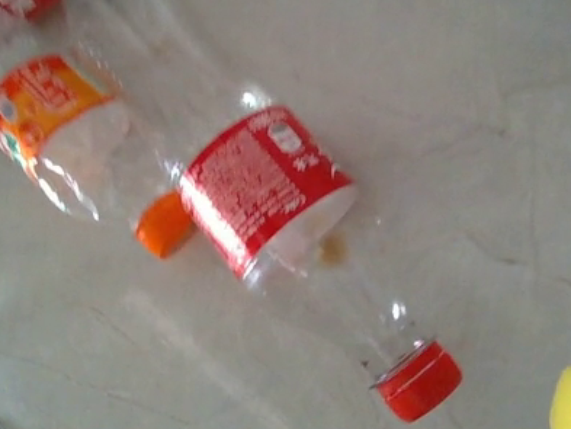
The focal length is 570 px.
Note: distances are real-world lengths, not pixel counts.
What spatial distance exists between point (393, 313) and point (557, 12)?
0.145m

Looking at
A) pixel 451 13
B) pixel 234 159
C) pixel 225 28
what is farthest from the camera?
pixel 225 28

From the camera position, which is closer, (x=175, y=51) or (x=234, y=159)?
(x=234, y=159)

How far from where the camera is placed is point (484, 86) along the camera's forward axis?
247mm

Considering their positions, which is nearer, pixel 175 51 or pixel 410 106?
pixel 410 106

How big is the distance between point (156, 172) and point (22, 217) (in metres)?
0.093

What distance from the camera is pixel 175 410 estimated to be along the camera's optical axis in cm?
28.6

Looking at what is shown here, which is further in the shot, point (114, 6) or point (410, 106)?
point (114, 6)

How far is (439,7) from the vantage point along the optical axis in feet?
0.837

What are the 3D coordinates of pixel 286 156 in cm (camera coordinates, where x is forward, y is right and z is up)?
(21.7, 0.0, 2.2)

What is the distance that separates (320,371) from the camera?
0.264 m

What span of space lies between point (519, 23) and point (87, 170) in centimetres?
20.6

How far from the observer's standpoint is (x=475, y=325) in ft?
0.800

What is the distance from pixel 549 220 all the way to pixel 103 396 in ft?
0.761

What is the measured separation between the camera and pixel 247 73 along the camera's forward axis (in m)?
0.284

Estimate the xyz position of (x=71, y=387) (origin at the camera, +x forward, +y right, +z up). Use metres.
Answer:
(0.306, -0.115, -0.093)

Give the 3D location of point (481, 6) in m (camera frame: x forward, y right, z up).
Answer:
(0.249, 0.086, 0.091)

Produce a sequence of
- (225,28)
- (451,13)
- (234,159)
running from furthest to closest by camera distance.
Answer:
(225,28) > (451,13) > (234,159)

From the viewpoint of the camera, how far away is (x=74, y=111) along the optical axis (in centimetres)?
26.2

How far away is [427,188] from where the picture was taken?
0.253 metres

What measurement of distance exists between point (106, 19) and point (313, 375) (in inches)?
8.72

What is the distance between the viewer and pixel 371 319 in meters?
0.258

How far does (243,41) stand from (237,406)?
0.179 meters
